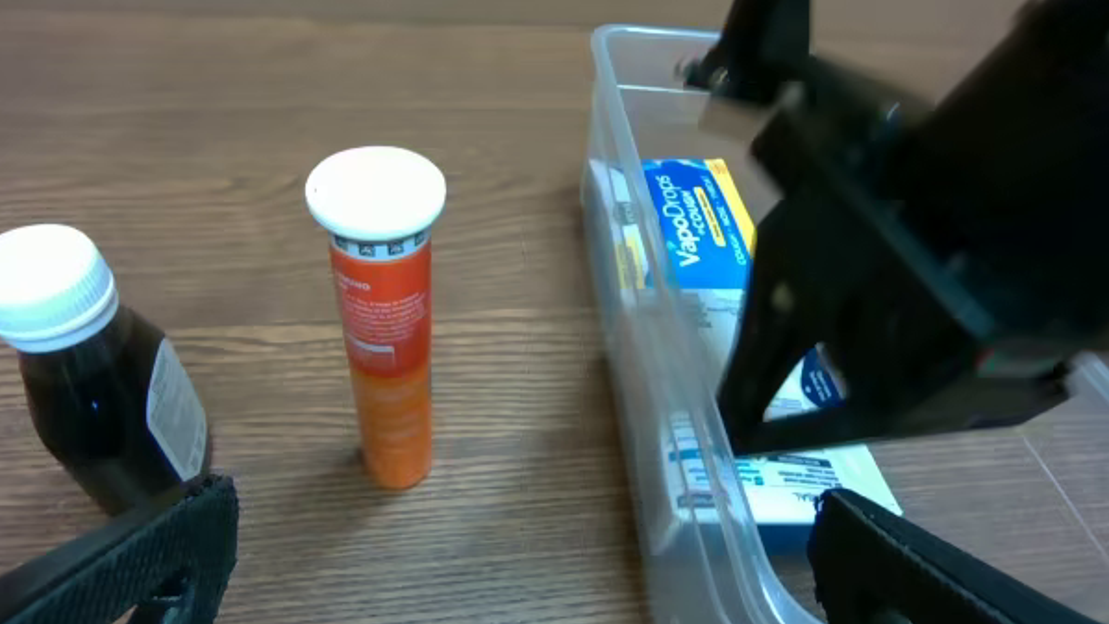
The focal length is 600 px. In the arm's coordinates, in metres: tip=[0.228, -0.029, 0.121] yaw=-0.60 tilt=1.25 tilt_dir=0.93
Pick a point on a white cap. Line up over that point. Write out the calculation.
White cap: pixel (36, 276)
Where the gripper would land: below the image
Gap right in the image ≈ -0.119 m
Gap up in the image ≈ 0.065 m
Image right, in the arm's axes = (cos(yaw), sin(yaw)) = (cos(-0.60), sin(-0.60)) = (0.825, -0.565)
Image up, in the arm's axes = (-sin(yaw), cos(yaw)) = (0.565, 0.825)
Move = gap right × image right + gap up × image up = -0.119 × (0.825, -0.565) + 0.065 × (0.565, 0.825) = (-0.061, 0.121) m
Target = tip + move = (0.228, -0.029) + (-0.061, 0.121) = (0.167, 0.092) m
Distance to move = √((-0.061)² + 0.121²) = 0.136 m
Lined up already (within 0.02 m)? 0.136 ≥ 0.02, so no
